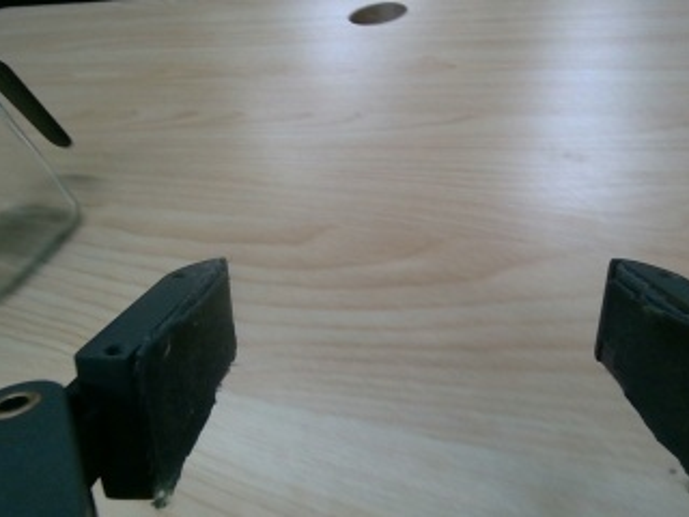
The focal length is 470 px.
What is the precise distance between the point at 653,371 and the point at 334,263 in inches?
5.47

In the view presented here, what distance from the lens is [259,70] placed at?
36.5 cm

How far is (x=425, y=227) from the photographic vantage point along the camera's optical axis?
20.6cm

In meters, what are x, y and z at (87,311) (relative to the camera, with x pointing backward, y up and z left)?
(-0.213, -0.023, 0.112)

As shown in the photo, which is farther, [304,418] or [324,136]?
[324,136]

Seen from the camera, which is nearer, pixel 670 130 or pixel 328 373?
pixel 328 373

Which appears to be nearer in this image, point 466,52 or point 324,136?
point 324,136

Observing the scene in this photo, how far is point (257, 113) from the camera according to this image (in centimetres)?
31.4

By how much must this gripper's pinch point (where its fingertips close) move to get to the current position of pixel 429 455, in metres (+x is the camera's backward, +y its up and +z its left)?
(-0.026, -0.052, -0.008)

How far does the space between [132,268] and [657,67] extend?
0.31 meters

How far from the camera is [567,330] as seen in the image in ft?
0.51

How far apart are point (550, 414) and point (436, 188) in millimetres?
119

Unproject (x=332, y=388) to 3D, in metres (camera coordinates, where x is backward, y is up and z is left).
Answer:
(-0.160, -0.044, 0.004)

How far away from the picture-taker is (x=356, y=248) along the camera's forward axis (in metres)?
0.20

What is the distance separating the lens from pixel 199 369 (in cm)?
8.3

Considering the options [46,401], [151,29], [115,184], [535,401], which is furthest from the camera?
[151,29]

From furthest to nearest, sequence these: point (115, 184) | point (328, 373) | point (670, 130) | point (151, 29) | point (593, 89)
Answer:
point (151, 29) > point (115, 184) > point (593, 89) > point (670, 130) > point (328, 373)

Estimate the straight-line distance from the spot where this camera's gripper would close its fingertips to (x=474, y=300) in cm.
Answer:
7.0

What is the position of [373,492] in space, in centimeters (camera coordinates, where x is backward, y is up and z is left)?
(-13.4, -6.7, -0.9)

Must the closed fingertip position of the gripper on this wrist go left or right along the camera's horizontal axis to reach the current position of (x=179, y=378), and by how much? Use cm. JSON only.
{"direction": "left", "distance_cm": 4.3}

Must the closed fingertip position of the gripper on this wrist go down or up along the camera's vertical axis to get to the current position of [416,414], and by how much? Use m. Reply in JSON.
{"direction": "down", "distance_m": 0.043}

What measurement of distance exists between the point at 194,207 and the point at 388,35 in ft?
0.72

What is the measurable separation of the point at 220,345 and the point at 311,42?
1.158 feet

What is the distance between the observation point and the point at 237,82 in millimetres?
355

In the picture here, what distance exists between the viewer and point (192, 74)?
383 millimetres

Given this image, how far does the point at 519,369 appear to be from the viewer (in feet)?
0.49

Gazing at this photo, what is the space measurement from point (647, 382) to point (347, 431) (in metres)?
0.09
